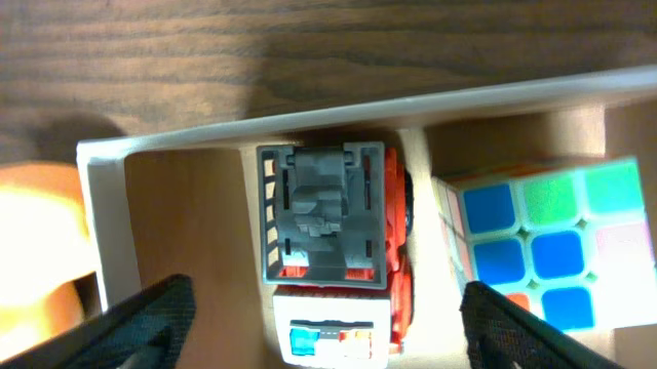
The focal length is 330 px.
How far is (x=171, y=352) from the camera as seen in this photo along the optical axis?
0.083 m

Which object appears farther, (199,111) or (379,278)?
(199,111)

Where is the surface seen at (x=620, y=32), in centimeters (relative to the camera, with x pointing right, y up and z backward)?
(13.6, 7.0, -15.3)

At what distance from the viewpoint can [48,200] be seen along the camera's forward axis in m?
0.150

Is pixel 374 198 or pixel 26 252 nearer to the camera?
pixel 374 198

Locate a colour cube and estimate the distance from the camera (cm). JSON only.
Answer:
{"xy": [543, 241], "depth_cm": 11.1}

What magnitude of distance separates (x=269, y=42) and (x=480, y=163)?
0.127 metres

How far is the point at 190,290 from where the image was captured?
9.3 cm

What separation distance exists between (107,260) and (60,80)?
0.549ft

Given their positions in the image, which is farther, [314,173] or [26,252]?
[26,252]

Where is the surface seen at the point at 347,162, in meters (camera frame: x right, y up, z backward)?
(0.006, 0.006, -0.099)

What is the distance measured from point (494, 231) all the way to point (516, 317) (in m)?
0.048

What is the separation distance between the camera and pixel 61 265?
151 millimetres

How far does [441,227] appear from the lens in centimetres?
17.0

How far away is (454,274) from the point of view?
0.164 meters

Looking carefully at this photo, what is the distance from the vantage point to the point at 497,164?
166 mm

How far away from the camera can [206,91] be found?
7.28 inches
